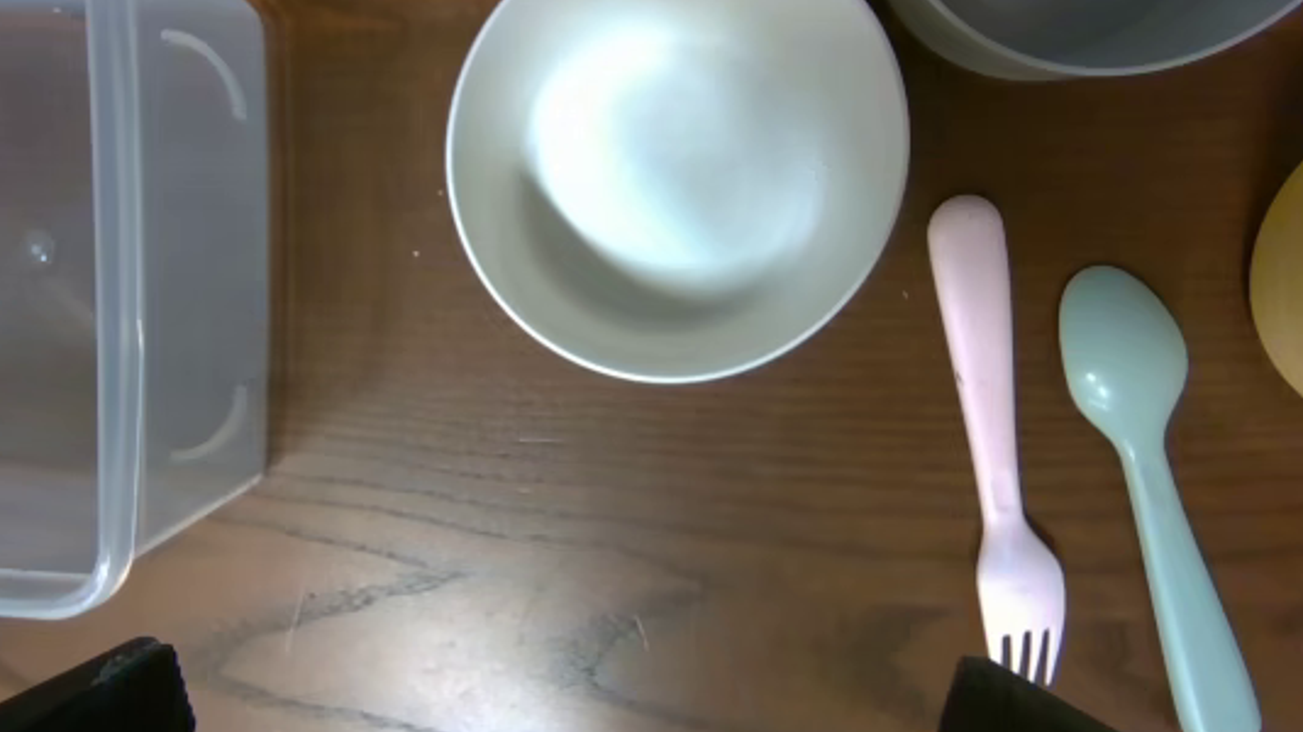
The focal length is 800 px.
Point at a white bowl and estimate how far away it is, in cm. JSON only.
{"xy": [674, 150], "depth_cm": 24.7}
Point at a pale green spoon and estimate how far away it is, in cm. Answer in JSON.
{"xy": [1126, 350], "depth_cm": 23.4}
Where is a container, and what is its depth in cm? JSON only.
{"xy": [25, 123], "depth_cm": 27.0}
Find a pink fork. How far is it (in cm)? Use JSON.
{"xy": [1016, 564], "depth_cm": 24.9}
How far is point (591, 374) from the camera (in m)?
0.261
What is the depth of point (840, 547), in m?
0.259
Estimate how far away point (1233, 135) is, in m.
0.230
